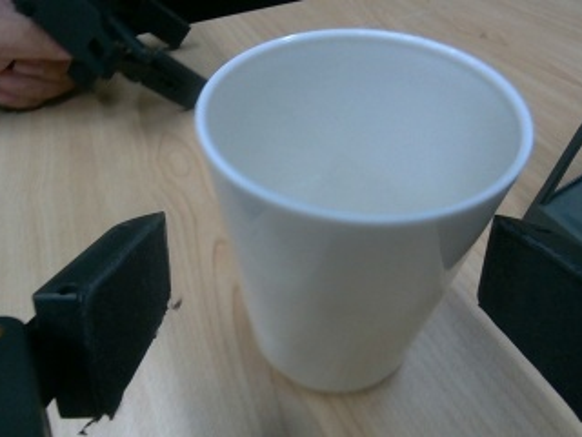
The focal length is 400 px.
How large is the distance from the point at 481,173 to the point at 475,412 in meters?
0.089

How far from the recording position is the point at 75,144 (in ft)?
0.807

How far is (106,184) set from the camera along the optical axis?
8.72 inches

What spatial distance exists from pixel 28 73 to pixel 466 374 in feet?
0.959

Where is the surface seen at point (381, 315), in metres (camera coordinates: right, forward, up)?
(0.023, 0.100, -0.025)

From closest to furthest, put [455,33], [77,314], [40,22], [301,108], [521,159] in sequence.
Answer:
[77,314] → [521,159] → [301,108] → [40,22] → [455,33]

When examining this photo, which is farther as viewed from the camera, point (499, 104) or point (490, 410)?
point (490, 410)

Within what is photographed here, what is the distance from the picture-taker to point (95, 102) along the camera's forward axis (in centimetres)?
27.7

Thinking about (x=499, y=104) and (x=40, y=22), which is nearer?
(x=499, y=104)

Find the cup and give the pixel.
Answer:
(364, 208)

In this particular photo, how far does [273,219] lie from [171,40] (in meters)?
0.300

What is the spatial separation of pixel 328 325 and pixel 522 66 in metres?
0.296

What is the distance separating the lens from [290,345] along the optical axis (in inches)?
4.83

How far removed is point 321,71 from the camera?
0.122 metres

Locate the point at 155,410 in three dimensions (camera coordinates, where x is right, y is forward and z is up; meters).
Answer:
(-0.049, 0.143, -0.070)

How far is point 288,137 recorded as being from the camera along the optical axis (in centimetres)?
13.0

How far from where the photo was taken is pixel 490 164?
103 millimetres

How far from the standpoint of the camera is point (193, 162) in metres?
0.232
